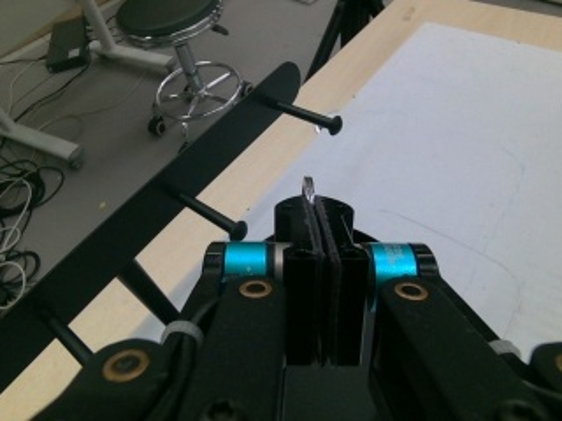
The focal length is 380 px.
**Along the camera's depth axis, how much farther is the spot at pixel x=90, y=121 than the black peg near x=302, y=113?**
142.0cm

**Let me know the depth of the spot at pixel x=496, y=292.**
30.7cm

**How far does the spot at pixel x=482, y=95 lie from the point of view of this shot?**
44.6cm

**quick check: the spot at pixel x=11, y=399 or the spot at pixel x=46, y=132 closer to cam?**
the spot at pixel x=11, y=399

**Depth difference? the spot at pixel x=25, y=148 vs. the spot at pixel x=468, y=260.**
121.1cm

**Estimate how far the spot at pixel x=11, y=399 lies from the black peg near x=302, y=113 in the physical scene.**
33.5cm

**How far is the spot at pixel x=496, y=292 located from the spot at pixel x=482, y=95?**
25.1cm

